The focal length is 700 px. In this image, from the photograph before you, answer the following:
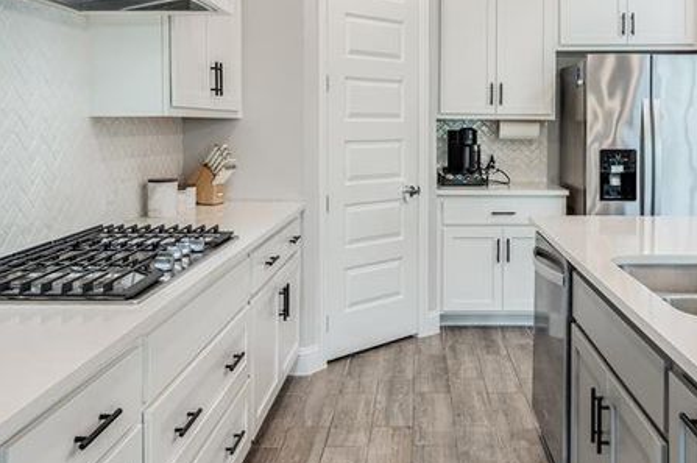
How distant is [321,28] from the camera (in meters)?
3.77

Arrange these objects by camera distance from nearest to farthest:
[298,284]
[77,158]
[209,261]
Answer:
1. [209,261]
2. [77,158]
3. [298,284]

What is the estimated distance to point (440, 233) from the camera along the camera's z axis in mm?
4664

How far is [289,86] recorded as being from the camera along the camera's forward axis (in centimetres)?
376

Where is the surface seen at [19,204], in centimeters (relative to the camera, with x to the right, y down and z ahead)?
(-101, -9, 232)

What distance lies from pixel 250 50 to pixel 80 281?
224cm

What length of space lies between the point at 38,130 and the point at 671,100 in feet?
11.8

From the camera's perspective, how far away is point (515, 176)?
5.10 m

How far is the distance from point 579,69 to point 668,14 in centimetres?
85

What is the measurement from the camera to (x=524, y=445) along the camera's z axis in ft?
9.78

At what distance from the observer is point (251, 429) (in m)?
2.83

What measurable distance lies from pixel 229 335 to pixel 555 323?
3.77ft

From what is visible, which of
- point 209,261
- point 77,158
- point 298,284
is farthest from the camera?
point 298,284

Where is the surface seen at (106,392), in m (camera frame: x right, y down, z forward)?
(-0.47, 0.31, 1.51)

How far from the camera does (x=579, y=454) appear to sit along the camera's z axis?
7.77 ft

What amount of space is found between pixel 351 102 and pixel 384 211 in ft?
2.26

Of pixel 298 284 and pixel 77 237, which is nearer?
pixel 77 237

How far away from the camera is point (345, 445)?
3065 millimetres

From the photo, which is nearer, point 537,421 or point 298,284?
point 537,421

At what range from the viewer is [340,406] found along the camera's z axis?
3.48 m

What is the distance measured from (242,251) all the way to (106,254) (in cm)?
46

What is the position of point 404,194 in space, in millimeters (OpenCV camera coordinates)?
(356, -237, 4300)

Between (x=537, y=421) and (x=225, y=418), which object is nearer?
(x=225, y=418)
